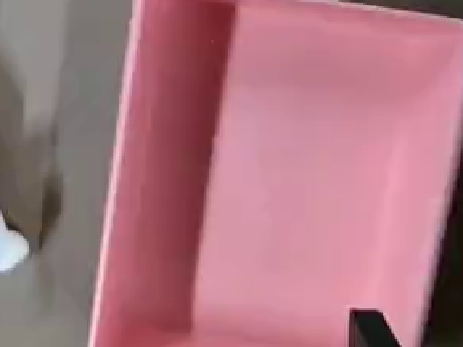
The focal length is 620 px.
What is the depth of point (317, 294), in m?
0.549
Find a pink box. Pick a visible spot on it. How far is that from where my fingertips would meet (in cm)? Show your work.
Where the fingertips would meet: at (170, 315), depth ≈ 15.6 cm
Pink box: at (290, 127), depth ≈ 53.6 cm
Forward = object depth − fingertip depth = 53.6 − 15.6 = 38.0 cm
Right of the fingertips ≈ 8.2 cm
Down from the fingertips ≈ -2.9 cm
Total distance = √(forward² + right² + down²) = √(38.0² + 8.2² + (-2.9)²) = 39.0 cm
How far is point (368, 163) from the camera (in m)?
0.537
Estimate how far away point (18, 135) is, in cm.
55.1
